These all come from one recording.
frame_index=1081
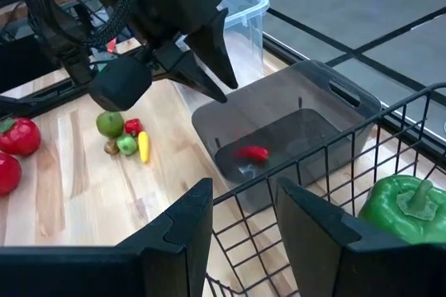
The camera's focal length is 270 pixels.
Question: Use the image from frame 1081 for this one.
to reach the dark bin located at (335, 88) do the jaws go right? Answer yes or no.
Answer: yes

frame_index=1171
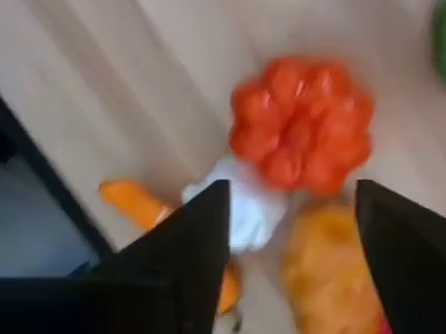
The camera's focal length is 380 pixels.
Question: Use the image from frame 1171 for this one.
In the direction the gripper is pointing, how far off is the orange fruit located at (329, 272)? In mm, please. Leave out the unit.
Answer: 77

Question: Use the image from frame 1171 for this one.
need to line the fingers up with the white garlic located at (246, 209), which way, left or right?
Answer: left

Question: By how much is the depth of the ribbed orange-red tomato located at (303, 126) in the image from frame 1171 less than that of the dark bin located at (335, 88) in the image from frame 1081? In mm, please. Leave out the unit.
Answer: 166

